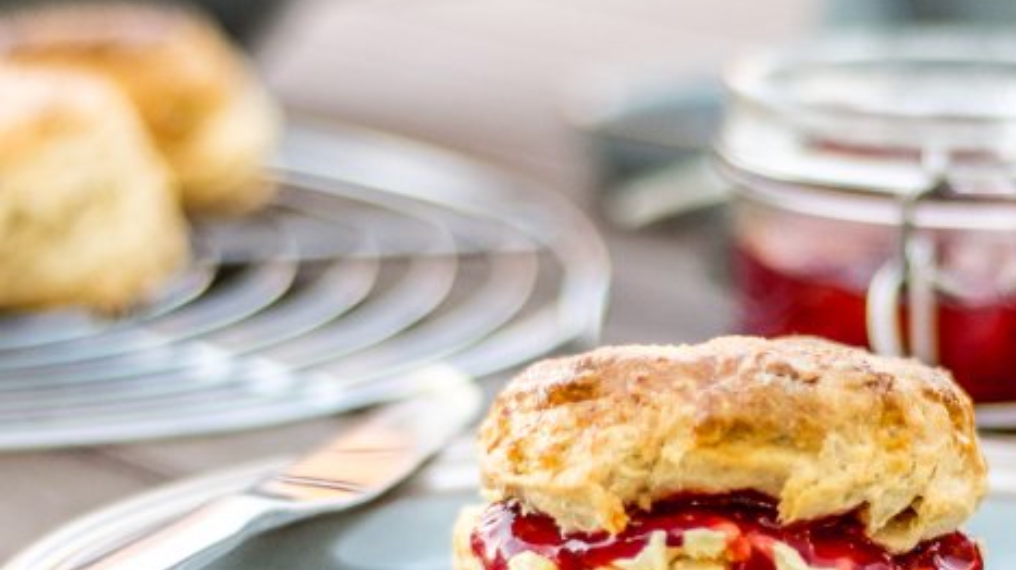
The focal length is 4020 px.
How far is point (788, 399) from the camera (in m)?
0.503
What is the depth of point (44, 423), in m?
0.643
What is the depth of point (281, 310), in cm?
72.6
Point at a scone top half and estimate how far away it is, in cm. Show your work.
Pixel: (738, 434)
Endpoints: (481, 429), (977, 447)
Apparent span = sqrt((977 - 481)^2 + (447 - 429)^2) = 496 px
Actual span: about 6.2 cm
Depth = focal length * actual span / apparent span = 4020 * 6.2 / 496 = 50.2 cm
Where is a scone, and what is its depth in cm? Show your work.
Pixel: (727, 538)
Endpoints: (457, 538), (962, 534)
Apparent span = sqrt((962 - 457)^2 + (538 - 534)^2) = 505 px
Actual span: about 6.3 cm
Depth = focal length * actual span / apparent span = 4020 * 6.3 / 505 = 50.2 cm
